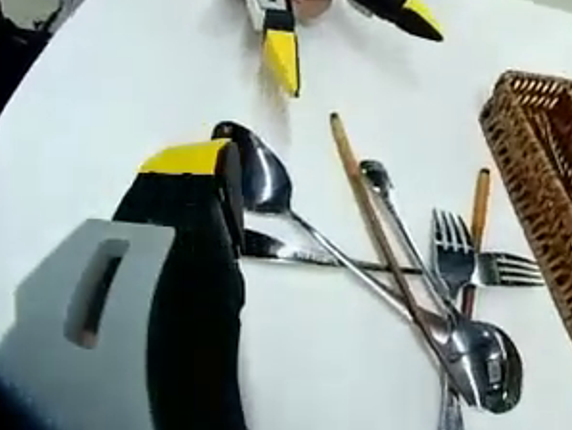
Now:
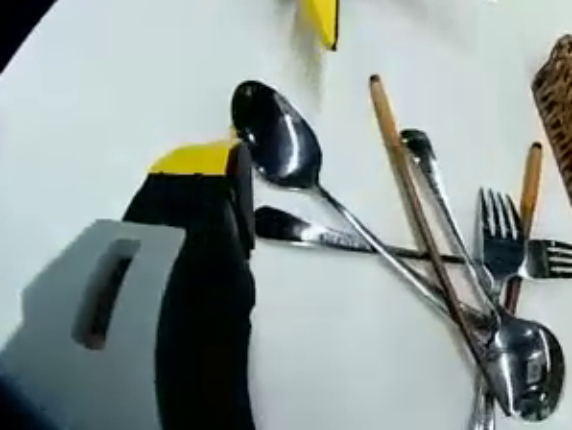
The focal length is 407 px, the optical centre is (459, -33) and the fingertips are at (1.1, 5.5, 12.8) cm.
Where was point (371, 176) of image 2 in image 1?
[336, 202]
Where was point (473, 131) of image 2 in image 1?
[425, 160]
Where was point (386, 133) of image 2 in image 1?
[347, 164]
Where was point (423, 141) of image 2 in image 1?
[380, 171]
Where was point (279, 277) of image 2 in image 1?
[260, 289]
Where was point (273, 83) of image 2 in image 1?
[246, 123]
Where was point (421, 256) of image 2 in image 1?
[383, 269]
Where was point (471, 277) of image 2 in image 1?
[429, 286]
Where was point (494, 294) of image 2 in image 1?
[451, 300]
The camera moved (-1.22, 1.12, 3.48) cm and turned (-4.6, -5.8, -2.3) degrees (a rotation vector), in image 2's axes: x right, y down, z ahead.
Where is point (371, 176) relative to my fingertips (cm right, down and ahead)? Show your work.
In image 1: (336, 202)
Lens distortion: too large to triangulate
Depth by eye: about 21.7 cm
Right of the camera: about -5.3 cm
Down from the camera: about 12.5 cm
Offset = (right, down, depth) - fingertips = (-5.3, 12.5, 21.7) - (1.1, 5.5, 12.8) = (-6.4, 7.0, 8.9) cm
Between the fingers? no
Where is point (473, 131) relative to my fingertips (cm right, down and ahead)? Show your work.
In image 1: (425, 160)
Lens distortion: too large to triangulate
Depth by eye: about 27.9 cm
Right of the camera: about 1.0 cm
Down from the camera: about 11.9 cm
Offset = (right, down, depth) - fingertips = (1.0, 11.9, 27.9) - (1.1, 5.5, 12.8) = (-0.1, 6.4, 15.1) cm
Between the fingers? no
